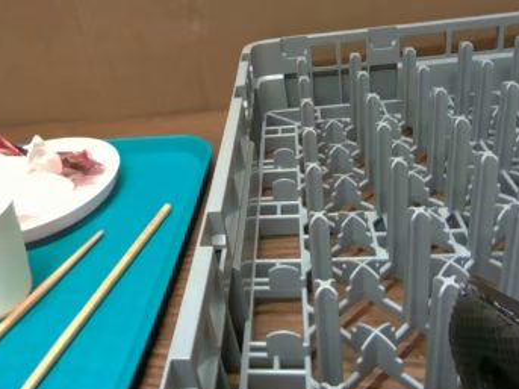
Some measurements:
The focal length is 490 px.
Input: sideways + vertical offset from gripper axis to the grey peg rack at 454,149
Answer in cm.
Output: It's 17.2 cm right and 9.1 cm down.
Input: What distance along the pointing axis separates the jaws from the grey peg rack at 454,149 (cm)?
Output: 24.3 cm more.
